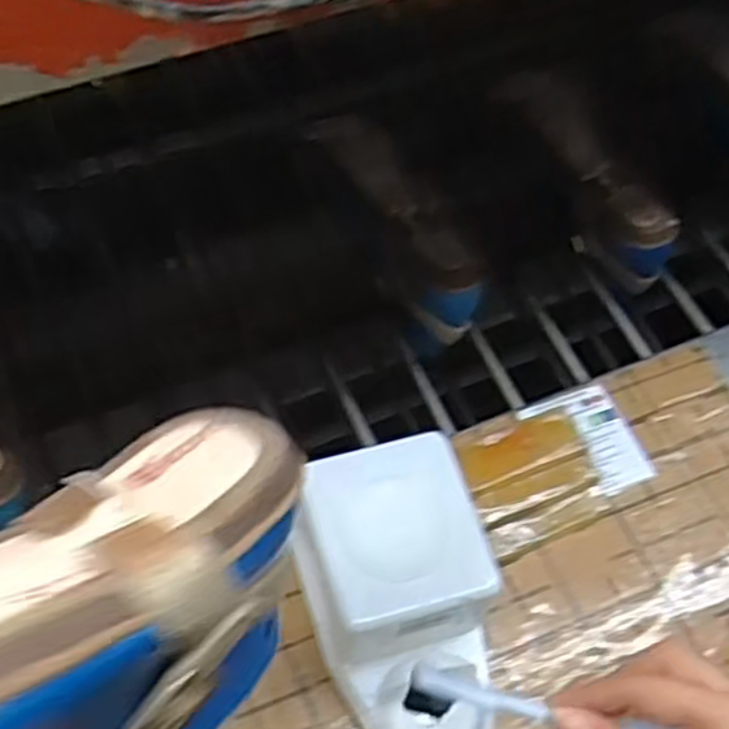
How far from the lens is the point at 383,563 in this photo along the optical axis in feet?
1.640

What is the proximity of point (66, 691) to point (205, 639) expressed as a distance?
48mm

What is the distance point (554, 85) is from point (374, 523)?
1.763ft

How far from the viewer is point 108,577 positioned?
0.730ft

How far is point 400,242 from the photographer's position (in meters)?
0.758

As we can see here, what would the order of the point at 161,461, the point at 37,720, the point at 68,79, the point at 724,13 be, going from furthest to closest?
1. the point at 724,13
2. the point at 68,79
3. the point at 161,461
4. the point at 37,720

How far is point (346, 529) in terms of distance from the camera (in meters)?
0.506

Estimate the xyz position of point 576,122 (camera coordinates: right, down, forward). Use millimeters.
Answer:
(188, -211, 849)

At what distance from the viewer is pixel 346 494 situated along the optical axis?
0.517 meters

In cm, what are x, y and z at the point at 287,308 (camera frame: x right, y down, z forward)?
(-8.7, -5.9, 102.3)

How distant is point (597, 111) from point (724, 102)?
138mm

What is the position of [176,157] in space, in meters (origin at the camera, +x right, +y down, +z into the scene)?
(-0.194, -0.207, 0.954)

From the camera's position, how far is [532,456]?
2.037 ft

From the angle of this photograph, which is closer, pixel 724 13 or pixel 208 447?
pixel 208 447

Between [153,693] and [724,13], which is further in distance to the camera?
[724,13]

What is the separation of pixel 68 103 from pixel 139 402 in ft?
1.016

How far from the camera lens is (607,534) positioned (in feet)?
2.062

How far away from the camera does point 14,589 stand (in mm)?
215

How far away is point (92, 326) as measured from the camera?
967 mm

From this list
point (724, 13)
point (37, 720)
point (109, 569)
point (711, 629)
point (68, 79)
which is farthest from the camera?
point (724, 13)

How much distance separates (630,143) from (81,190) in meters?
0.571

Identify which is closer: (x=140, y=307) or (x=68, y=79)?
(x=68, y=79)

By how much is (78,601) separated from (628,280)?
27.35 inches
